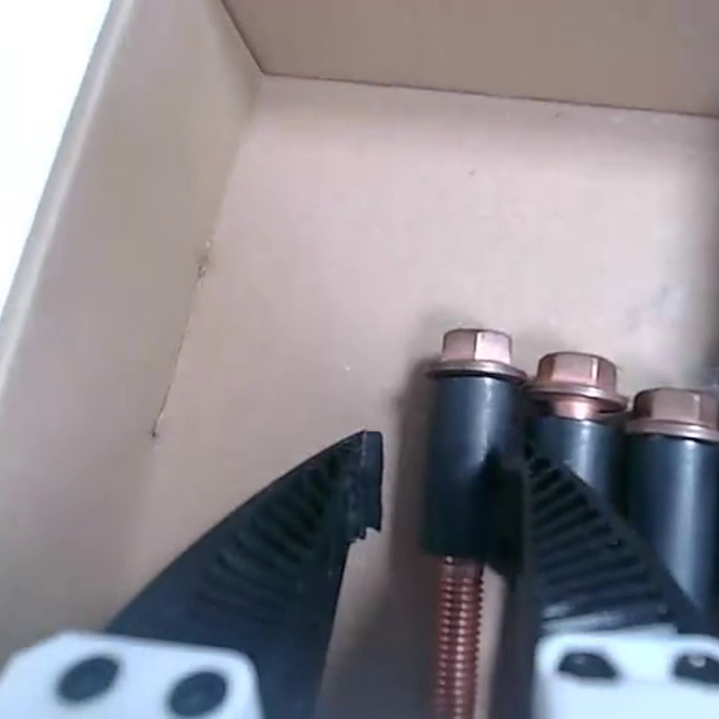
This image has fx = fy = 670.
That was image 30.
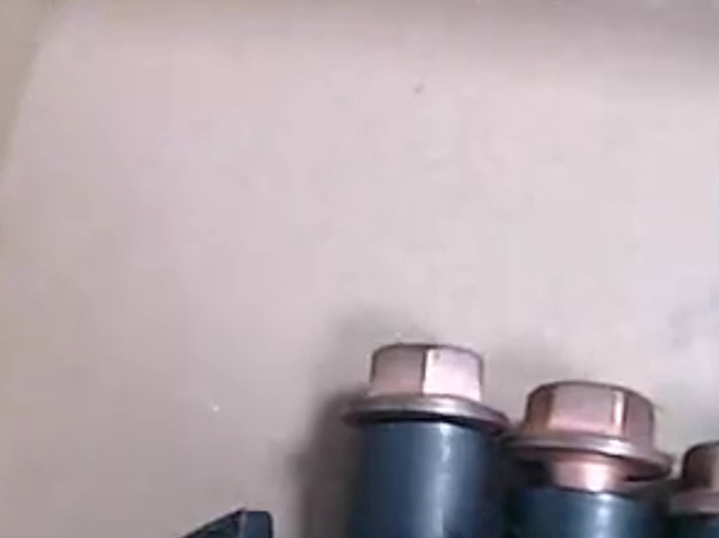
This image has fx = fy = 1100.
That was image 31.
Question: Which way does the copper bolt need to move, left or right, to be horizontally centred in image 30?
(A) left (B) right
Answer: (A) left

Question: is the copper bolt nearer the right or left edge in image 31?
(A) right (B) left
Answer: (A) right

